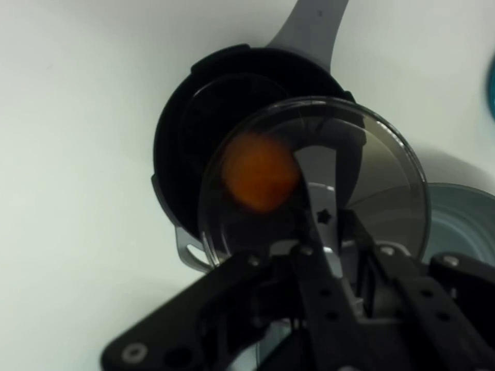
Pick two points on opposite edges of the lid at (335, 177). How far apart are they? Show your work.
True span ~ 10.8 cm
Edges: (202, 182), (423, 174)
Apparent span = sqrt((423 - 202)**2 + (182 - 174)**2) = 221 px
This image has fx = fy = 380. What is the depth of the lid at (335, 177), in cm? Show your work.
Distance = focal length * true span / apparent span = 380 * 10.8 / 221 = 18.6 cm
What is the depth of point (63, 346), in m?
0.302
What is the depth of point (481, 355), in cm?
7.4
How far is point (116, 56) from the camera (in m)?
0.254
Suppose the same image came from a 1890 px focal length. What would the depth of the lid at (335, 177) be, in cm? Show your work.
Distance = focal length * true span / apparent span = 1890 * 10.8 / 221 = 92.4 cm
